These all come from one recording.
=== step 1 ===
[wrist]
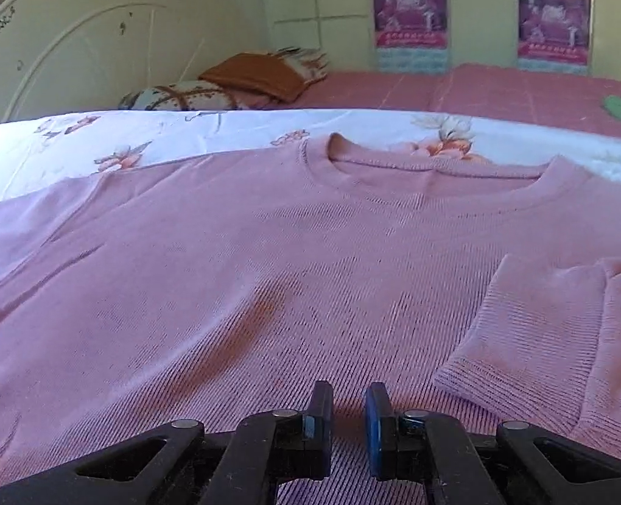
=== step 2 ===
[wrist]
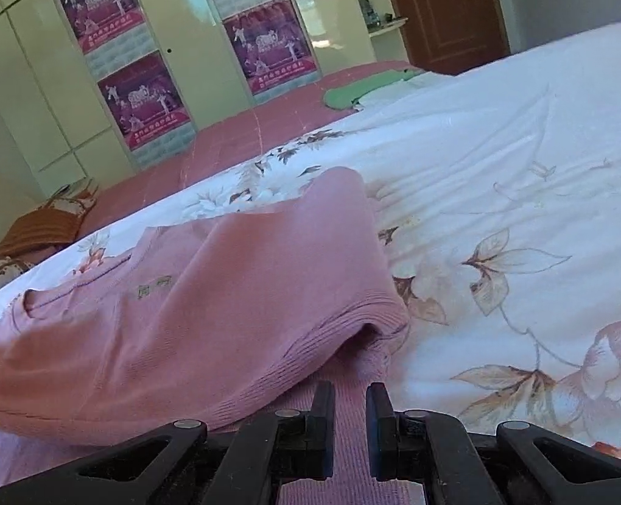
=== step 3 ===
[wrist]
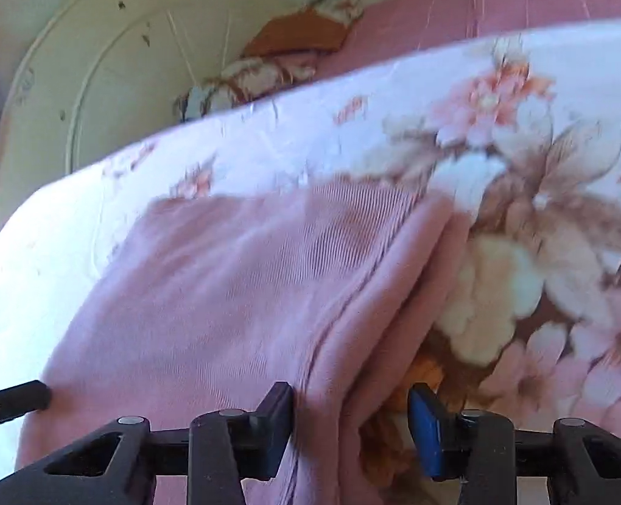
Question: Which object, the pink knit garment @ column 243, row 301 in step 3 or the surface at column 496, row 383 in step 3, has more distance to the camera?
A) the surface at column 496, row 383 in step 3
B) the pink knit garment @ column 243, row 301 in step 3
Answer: B

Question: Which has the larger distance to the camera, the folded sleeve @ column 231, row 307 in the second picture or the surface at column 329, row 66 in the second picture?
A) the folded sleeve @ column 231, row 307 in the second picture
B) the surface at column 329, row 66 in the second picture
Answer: B

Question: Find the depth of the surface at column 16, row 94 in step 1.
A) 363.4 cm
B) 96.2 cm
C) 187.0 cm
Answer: B

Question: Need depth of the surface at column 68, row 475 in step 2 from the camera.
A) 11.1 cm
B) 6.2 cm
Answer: B

